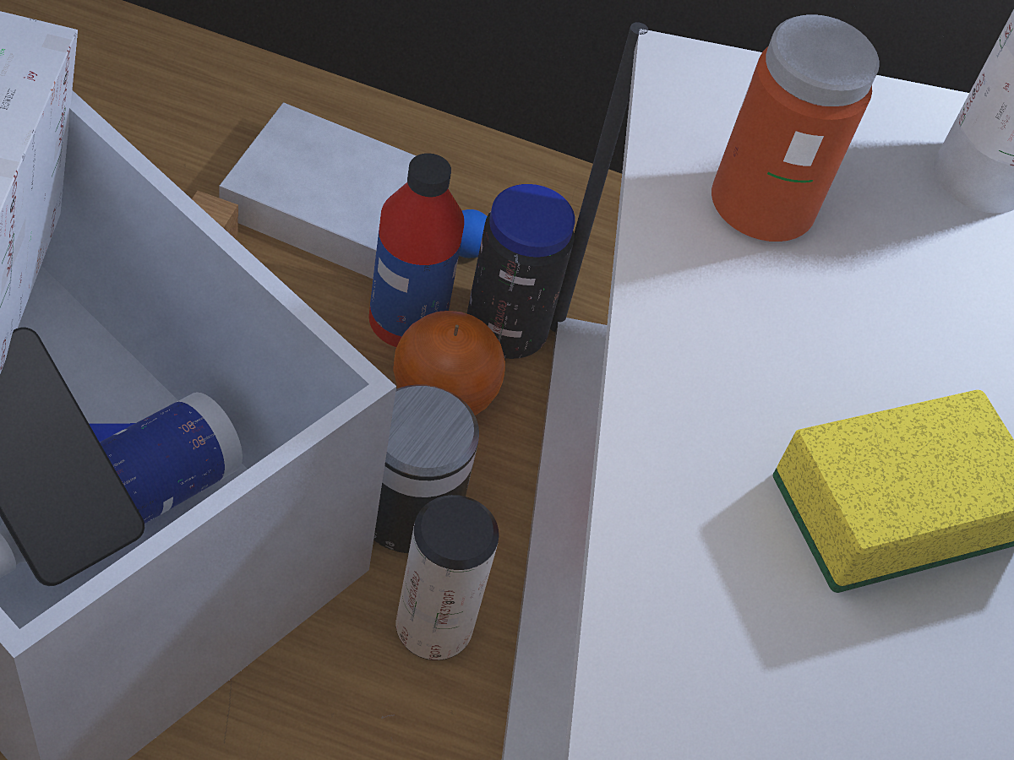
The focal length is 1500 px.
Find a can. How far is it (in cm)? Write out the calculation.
Position in the image: (445, 576)
Opposite edges: (405, 569), (485, 585)
Span in the image = √((485 − 405)² + (585 − 569)²) = 82 px
True span ≈ 5.1 cm
Distance = focal length × true span / span in the image = 1500 × 5.1 / 82 = 93.3 cm
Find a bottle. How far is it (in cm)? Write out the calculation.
Position in the image: (416, 250)
Opposite edges: (377, 245), (458, 255)
Span in the image = √((458 − 377)² + (255 − 245)²) = 82 px
True span ≈ 5.9 cm
Distance = focal length × true span / span in the image = 1500 × 5.9 / 82 = 107.9 cm
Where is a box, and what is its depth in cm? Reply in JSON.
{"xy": [317, 187], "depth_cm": 120.6}
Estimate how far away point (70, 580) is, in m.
1.008
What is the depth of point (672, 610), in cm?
71.1
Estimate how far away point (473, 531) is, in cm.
92.4
